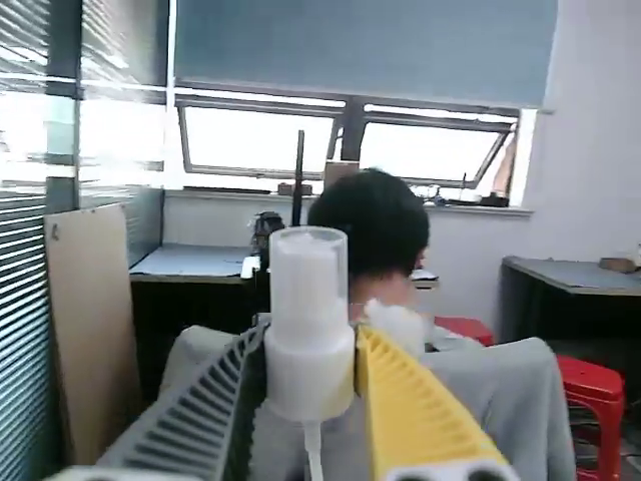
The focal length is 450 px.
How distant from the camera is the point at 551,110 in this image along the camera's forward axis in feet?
6.654

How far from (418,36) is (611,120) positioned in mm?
977

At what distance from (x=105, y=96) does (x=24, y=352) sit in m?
0.693

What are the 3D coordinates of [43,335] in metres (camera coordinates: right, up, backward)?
(-0.554, -0.186, -0.902)

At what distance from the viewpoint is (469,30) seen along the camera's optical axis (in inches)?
74.83

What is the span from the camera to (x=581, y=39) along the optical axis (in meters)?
1.987

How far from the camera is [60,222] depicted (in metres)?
0.957

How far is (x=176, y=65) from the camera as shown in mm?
1813

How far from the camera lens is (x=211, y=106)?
6.317 feet

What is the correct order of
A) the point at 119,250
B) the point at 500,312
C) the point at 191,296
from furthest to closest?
1. the point at 500,312
2. the point at 191,296
3. the point at 119,250

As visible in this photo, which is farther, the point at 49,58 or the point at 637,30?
the point at 637,30

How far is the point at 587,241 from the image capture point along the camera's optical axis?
2.137 meters

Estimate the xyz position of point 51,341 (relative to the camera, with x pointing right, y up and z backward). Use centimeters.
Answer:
(-55.5, -20.5, -93.2)

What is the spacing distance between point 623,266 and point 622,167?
46.1cm

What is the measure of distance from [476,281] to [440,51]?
1048mm

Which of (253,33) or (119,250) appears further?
(253,33)

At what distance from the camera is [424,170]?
2211mm

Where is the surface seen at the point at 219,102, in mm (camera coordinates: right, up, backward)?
(-434, 590, -1925)

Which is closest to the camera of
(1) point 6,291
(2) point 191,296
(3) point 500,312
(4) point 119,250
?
(1) point 6,291

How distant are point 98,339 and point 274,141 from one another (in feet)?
3.881

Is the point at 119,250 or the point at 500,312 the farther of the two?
the point at 500,312

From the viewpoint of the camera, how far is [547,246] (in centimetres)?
214.3

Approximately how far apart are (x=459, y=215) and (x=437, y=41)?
0.762 meters
